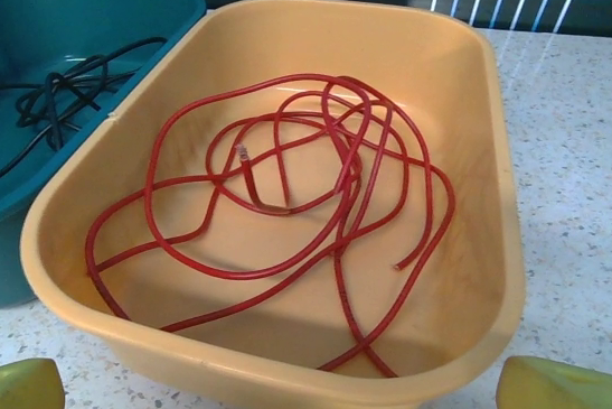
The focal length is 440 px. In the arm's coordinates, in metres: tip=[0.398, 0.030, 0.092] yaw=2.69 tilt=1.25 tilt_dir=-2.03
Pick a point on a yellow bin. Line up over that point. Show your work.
Yellow bin: at (248, 365)
Where the gripper would land: below the image
Error right in the image ≈ -0.008 m
Error up in the image ≈ 0.012 m
Image right, in the arm's axes = (cos(yaw), sin(yaw)) = (cos(2.69), sin(2.69)) = (-0.900, 0.436)
Image up, in the arm's axes = (-sin(yaw), cos(yaw)) = (-0.436, -0.900)
Move = error right · image right + error up · image up = -0.008 · (-0.900, 0.436) + 0.012 · (-0.436, -0.900) = (0.002, -0.014) m
New position = tip + move = (0.398, 0.030) + (0.002, -0.014) = (0.400, 0.016) m
Distance to move = √(0.002² + (-0.014)²) = 0.014 m
Lined up before the move (within 0.02 m)? 0.014 < 0.02, so yes
